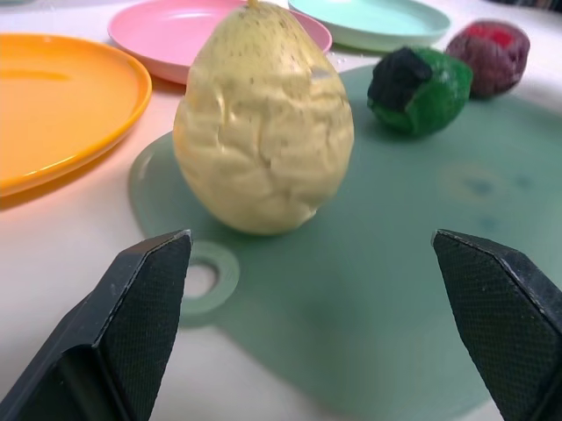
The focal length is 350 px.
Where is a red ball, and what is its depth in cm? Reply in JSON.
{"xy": [494, 47], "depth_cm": 26.3}
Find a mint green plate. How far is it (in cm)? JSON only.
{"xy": [338, 303], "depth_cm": 13.8}
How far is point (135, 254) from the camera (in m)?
0.076
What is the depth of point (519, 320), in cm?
6.5
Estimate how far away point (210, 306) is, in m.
0.133
